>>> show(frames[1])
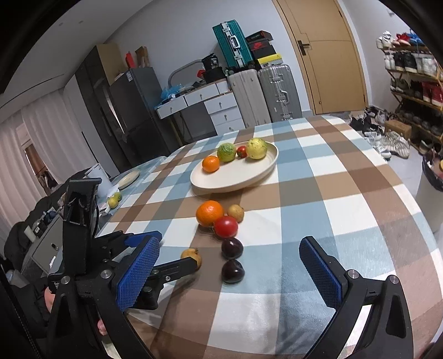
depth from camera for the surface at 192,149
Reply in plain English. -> Looks like 651mm.
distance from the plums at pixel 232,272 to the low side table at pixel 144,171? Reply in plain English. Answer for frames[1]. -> Just about 1034mm.
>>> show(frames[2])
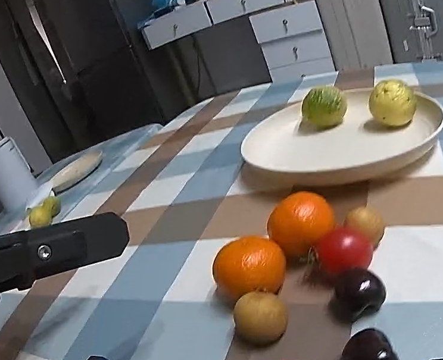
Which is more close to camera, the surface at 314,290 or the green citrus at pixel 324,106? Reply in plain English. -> The surface at 314,290 is closer to the camera.
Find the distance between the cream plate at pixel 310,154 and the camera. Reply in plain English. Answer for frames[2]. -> Somewhere near 353mm.
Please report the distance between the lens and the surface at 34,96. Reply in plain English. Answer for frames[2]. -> Estimated at 2695mm.
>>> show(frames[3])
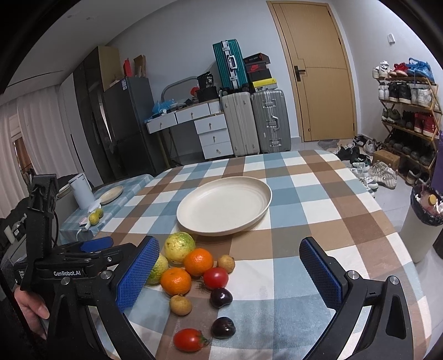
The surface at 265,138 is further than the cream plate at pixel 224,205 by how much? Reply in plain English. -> Depth difference is 1366mm.
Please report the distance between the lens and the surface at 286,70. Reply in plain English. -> That's 1696mm.
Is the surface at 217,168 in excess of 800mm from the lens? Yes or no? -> No.
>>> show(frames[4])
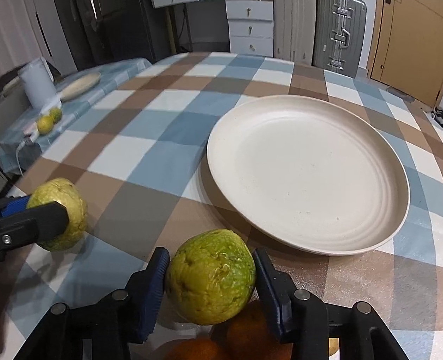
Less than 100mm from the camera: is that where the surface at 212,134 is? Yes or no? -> No.
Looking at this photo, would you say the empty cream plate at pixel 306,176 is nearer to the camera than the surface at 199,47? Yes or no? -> Yes.
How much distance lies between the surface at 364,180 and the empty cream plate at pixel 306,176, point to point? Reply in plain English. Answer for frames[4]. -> About 65mm, straight-line.
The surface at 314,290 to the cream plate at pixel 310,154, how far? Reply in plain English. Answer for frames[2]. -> approx 181mm
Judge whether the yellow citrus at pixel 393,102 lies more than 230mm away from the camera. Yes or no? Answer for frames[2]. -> Yes.
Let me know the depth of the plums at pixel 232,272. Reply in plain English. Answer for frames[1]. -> 164mm, roughly.
